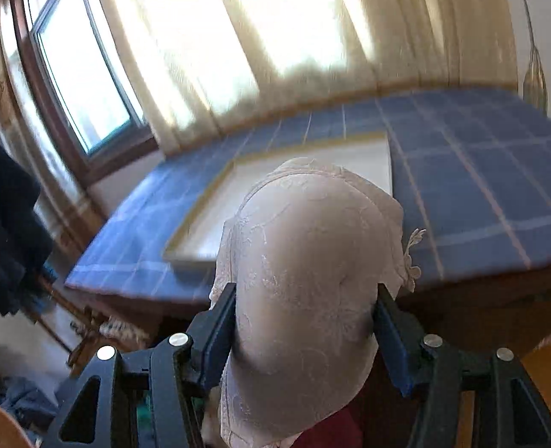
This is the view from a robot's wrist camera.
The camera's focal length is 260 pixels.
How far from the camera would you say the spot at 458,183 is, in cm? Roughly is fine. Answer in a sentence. From where the picture was taken, the spot at 458,183 is about 26 cm away.
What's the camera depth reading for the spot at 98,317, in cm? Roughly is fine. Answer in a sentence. The depth of the spot at 98,317 is 136 cm.
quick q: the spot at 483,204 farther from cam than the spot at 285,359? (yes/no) yes
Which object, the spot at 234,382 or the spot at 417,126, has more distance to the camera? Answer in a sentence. Looking at the spot at 234,382 and the spot at 417,126, the one further back is the spot at 417,126.
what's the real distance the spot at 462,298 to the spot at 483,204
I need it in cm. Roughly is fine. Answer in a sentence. Going straight from the spot at 462,298 to the spot at 483,204 covers 11 cm.
